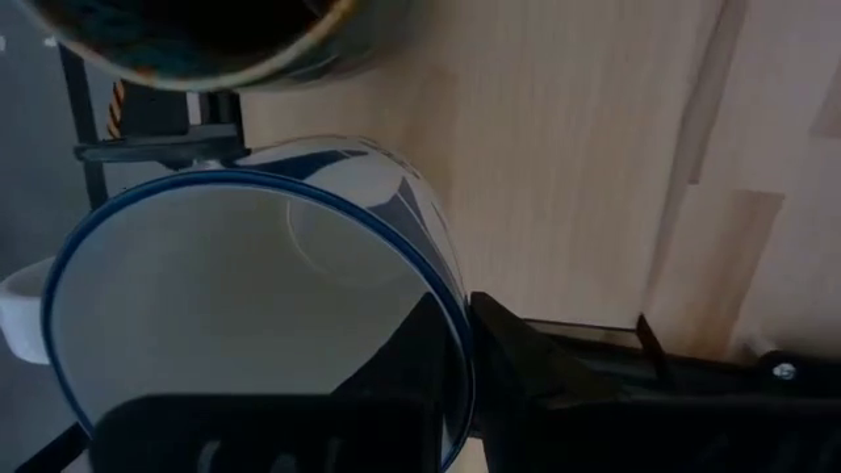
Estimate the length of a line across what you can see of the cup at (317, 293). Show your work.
Real span ≈ 8.7 cm
Endpoints: (53, 266), (466, 309)
Span in pixels = √((466 - 53)² + (309 - 266)²) = 415 px
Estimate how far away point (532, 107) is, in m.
0.18
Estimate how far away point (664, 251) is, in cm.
23.4
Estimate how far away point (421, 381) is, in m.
0.06
